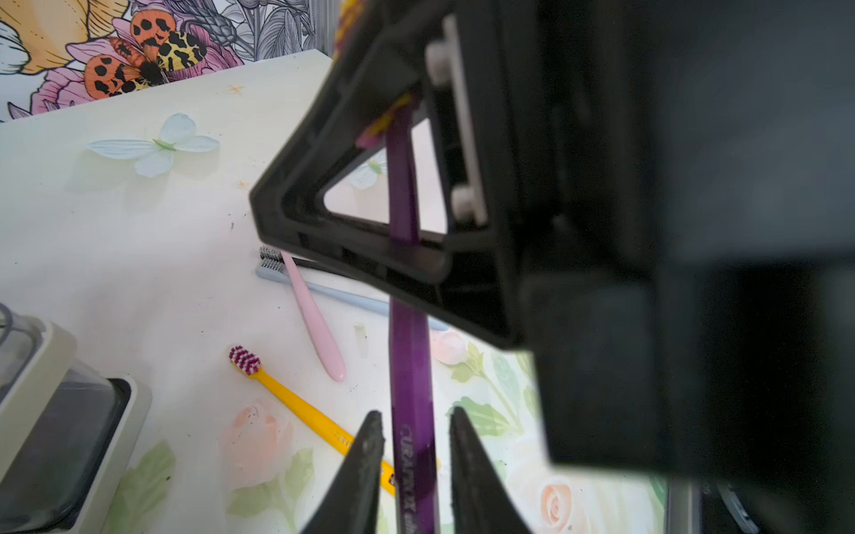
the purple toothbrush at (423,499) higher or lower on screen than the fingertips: Lower
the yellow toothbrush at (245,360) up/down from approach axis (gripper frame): Down by 75 mm
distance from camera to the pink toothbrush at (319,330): 259 mm
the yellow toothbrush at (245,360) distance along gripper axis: 104 mm
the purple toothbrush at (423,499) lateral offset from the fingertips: Right by 1 mm
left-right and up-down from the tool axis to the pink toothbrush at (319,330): Left by 86 mm, then down by 81 mm
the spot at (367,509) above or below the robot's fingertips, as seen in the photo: Below
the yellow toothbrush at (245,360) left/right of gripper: Left
